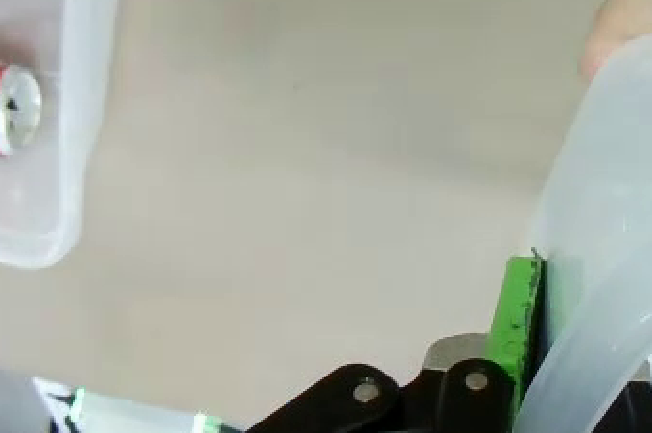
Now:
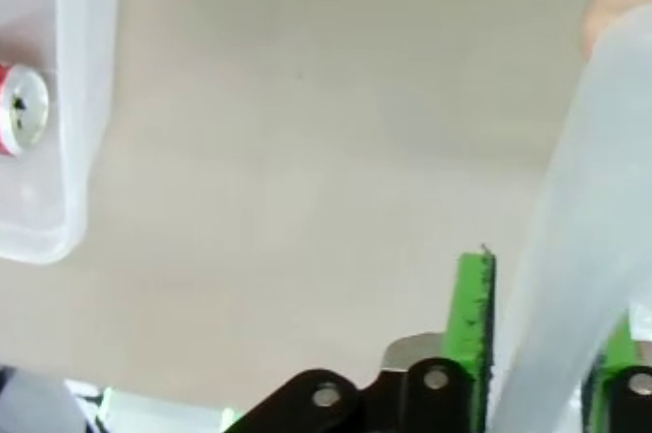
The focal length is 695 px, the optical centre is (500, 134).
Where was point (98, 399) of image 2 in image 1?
[70, 399]
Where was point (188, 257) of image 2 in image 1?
[174, 263]
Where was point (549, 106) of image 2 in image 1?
[541, 127]
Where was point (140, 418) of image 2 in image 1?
[115, 421]
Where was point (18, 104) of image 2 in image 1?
[11, 105]
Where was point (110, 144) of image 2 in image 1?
[101, 148]
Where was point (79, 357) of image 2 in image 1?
[62, 361]
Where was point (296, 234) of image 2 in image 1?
[284, 244]
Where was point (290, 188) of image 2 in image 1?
[281, 199]
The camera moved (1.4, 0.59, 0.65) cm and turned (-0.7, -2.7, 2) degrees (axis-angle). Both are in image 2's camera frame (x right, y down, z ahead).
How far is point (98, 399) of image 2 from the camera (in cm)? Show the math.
Same point in image 1: (70, 399)
Lens distortion: too large to triangulate
Depth ≈ 65.2 cm
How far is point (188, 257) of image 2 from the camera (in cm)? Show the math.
Same point in image 1: (174, 263)
Lens distortion: too large to triangulate
Depth ≈ 42.7 cm
